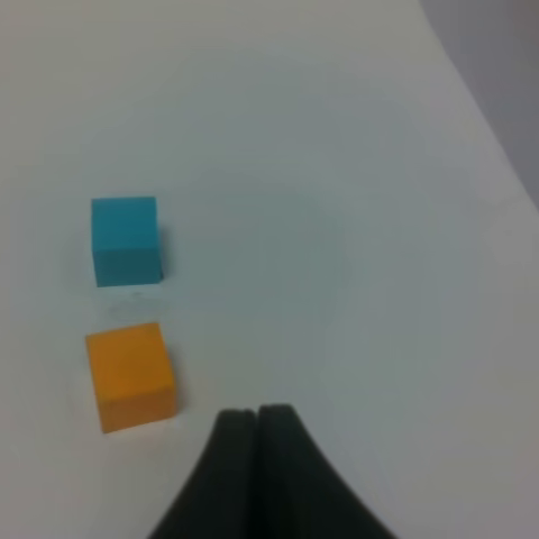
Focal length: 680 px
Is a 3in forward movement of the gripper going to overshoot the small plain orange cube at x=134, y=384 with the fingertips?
no
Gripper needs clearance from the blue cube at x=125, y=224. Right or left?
right
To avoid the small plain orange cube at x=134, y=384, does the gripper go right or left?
right
